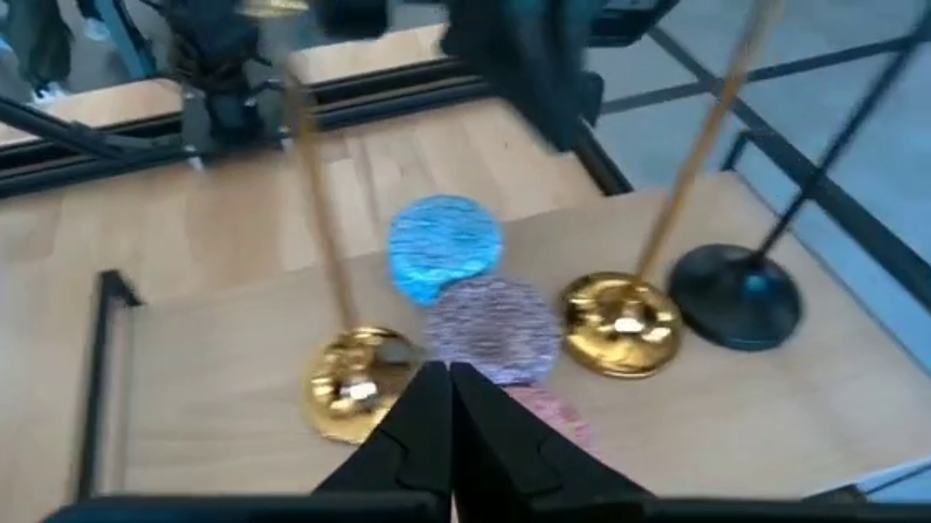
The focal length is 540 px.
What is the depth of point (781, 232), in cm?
26.6
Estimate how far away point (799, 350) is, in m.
0.28
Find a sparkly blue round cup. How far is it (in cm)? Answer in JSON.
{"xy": [445, 234], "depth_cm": 29.0}
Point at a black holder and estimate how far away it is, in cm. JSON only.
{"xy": [731, 290], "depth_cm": 29.0}
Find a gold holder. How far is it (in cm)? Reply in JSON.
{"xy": [622, 315], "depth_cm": 28.3}
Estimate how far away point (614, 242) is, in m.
0.33
